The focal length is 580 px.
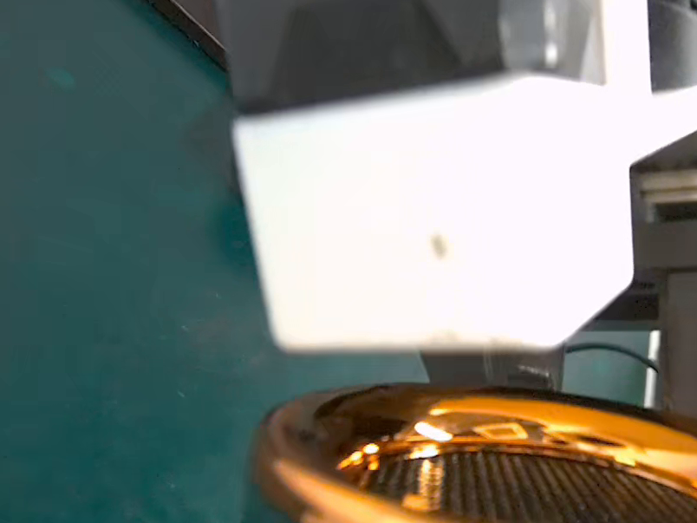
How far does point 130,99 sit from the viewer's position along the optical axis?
0.491 m

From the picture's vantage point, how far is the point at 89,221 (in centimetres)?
43.0

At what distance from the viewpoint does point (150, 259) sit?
1.412 feet

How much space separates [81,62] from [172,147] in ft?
0.254

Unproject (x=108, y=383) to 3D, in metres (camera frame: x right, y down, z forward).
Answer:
(-0.127, 0.067, 0.381)

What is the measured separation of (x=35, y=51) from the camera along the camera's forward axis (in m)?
0.482

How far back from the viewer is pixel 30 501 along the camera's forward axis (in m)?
0.341

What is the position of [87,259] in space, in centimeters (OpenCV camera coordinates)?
(-14.7, 0.2, 41.6)

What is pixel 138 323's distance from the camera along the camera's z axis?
1.330 feet

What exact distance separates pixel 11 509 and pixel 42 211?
16.6 centimetres

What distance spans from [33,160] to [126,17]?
0.147 meters

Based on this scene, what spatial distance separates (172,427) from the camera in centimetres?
37.9

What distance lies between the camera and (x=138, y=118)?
0.484 metres

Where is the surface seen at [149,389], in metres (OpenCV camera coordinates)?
(-0.109, 0.072, 0.387)

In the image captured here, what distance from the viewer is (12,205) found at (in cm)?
41.9
